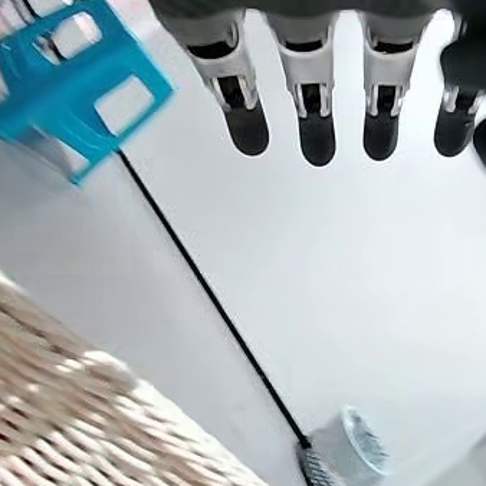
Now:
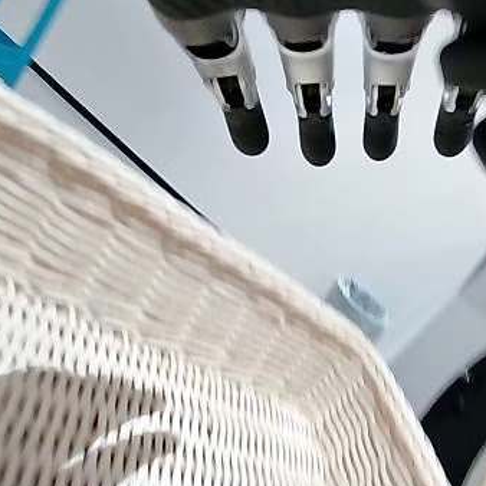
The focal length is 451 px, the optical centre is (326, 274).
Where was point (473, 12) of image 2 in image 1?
on the gripper
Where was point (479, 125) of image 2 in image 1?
on the gripper
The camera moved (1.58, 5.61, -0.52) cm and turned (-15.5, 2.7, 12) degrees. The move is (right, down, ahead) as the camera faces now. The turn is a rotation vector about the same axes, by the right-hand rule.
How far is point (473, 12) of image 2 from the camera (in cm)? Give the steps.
Match in image 1: it moves with the camera, so can't triangulate
Depth ≈ 5.8 cm
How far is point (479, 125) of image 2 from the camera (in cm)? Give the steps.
Match in image 1: it moves with the camera, so can't triangulate
Depth ≈ 7.0 cm
